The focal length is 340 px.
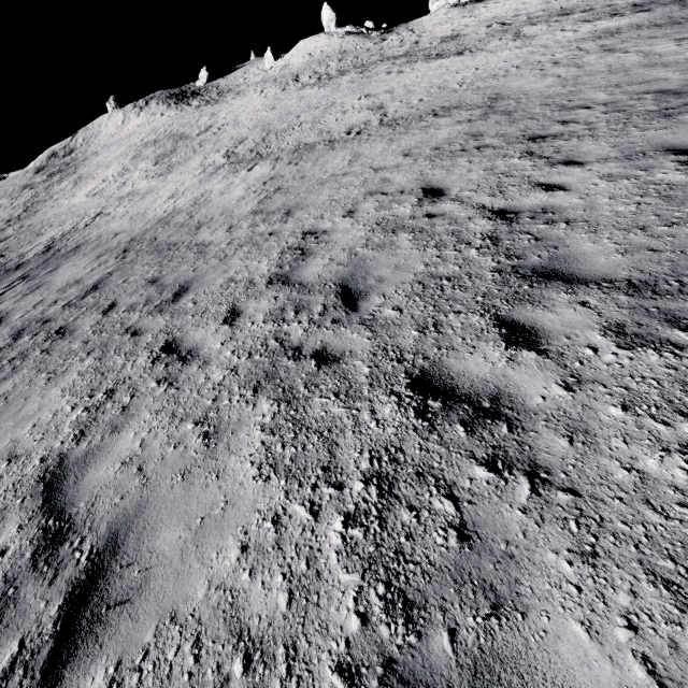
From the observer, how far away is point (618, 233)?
421 centimetres

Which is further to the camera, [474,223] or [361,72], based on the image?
[361,72]

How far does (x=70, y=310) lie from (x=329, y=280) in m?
7.14

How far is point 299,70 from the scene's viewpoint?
40.5m

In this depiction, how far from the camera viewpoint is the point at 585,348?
9.66 ft

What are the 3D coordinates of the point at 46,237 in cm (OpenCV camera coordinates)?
(-1840, -662, 2130)

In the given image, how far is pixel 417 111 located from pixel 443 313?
15.0 m

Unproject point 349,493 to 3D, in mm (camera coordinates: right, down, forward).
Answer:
(43, 1093, 2508)

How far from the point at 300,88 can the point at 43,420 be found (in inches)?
1496

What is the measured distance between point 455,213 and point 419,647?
6.22 meters

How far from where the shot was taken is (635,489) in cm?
201

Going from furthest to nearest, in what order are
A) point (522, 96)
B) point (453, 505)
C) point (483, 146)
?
point (522, 96)
point (483, 146)
point (453, 505)

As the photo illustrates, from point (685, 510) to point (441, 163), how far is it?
8.94 meters

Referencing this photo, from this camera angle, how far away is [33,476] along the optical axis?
3.75m

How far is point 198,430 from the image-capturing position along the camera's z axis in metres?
3.56

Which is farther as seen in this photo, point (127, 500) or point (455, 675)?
point (127, 500)

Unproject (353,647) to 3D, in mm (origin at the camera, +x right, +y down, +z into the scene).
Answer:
(48, 1600, 1812)

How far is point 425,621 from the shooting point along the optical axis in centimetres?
181

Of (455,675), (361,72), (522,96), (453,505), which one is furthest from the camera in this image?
(361,72)

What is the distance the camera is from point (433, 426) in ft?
9.05

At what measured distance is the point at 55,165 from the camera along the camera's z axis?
53.1 metres

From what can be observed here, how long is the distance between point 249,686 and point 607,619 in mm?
1820

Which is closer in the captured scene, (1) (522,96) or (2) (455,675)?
(2) (455,675)
